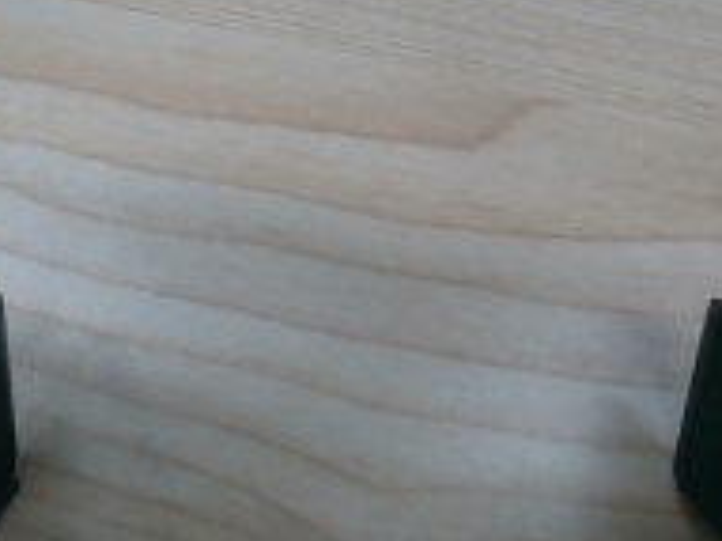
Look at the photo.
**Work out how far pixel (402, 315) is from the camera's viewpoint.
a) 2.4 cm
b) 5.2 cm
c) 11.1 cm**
c

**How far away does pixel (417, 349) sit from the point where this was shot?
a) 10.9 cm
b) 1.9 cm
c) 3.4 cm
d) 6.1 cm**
a

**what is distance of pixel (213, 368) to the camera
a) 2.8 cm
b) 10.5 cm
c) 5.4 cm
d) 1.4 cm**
b

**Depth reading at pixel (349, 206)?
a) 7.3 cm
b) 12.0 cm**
b

